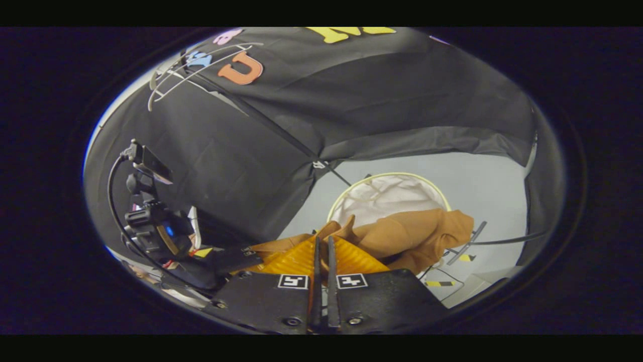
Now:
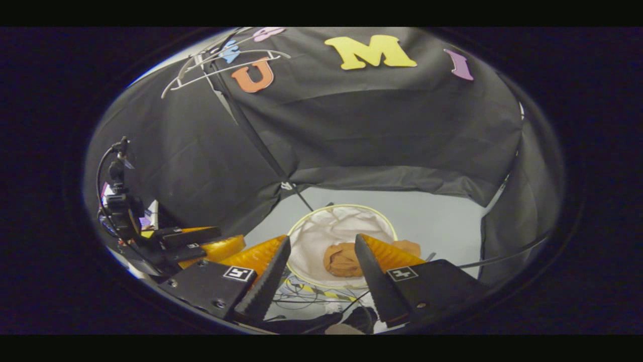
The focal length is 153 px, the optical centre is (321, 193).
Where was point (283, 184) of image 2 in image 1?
[315, 163]
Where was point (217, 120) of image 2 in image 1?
[226, 119]
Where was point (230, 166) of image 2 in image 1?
[256, 158]
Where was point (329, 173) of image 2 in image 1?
[359, 144]
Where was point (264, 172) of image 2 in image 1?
[292, 155]
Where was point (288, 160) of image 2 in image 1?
[313, 139]
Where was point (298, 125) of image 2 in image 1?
[311, 102]
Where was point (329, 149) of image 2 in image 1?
[352, 119]
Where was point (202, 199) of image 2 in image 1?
[235, 196]
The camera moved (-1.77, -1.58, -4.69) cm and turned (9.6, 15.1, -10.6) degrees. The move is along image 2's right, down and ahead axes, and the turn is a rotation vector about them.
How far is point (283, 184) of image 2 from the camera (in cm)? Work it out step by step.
Match in image 1: (315, 163)
Lens distortion: small
Without the rotation = (315, 163) rotated by (-9.6, -15.1, 10.6) degrees = (277, 184)
Shift in x = 277 - 283 = -6 px, too small to triangulate
Estimated depth ≈ 127.3 cm
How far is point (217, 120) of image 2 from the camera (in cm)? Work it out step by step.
Match in image 1: (226, 119)
Lens distortion: too large to triangulate
Estimated depth ≈ 59.3 cm
